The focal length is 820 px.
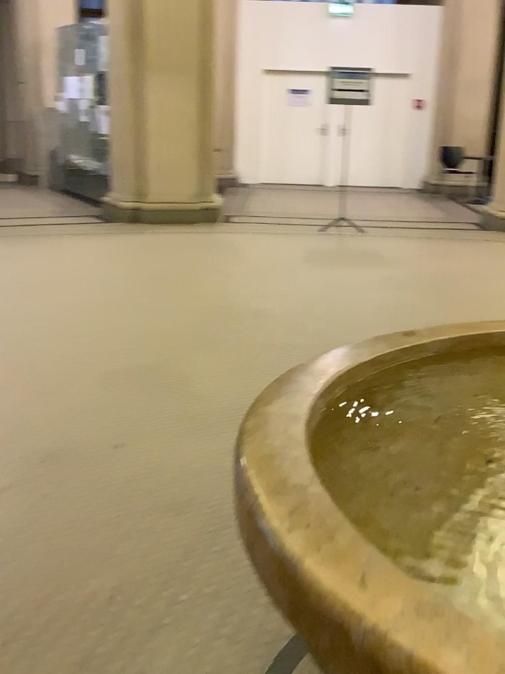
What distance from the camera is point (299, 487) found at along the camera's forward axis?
1.32 meters

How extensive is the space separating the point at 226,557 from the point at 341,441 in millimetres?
989

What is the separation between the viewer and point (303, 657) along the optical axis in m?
2.11

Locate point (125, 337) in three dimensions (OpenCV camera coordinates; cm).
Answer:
(-74, 0, 480)

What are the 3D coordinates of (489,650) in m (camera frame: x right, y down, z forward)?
(0.27, 0.35, 0.94)

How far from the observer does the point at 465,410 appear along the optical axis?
6.47 feet

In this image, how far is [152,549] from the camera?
8.64ft

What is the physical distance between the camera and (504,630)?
3.89ft

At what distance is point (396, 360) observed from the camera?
82.0 inches

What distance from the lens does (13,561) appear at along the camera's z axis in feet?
8.37

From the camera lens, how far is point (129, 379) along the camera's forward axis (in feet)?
13.7

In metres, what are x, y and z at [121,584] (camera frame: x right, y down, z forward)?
(-0.38, 0.72, 2.44)

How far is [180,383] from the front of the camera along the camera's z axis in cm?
413

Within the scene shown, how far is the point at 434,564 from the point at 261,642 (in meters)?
0.99
